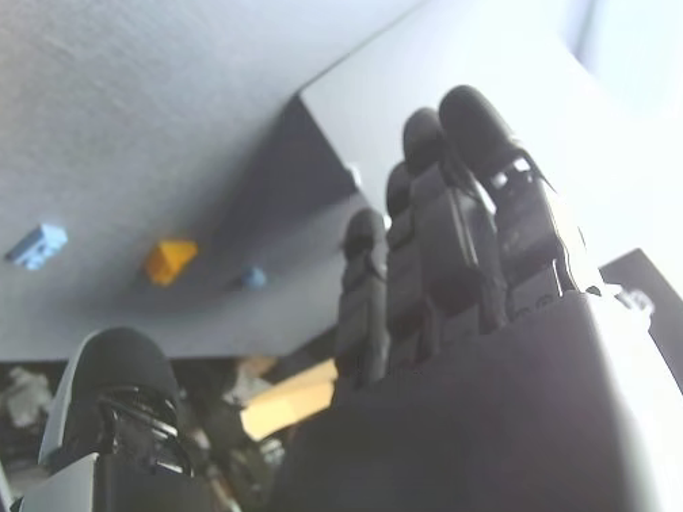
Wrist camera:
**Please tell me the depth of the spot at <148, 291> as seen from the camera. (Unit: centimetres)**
43.6 centimetres

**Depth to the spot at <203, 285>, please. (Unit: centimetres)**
47.9 centimetres

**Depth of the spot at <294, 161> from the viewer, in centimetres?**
37.2 centimetres

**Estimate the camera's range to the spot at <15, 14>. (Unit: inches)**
7.5 inches

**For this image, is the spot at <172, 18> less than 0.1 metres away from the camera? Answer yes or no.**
No

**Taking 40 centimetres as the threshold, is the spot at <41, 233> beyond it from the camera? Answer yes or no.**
No

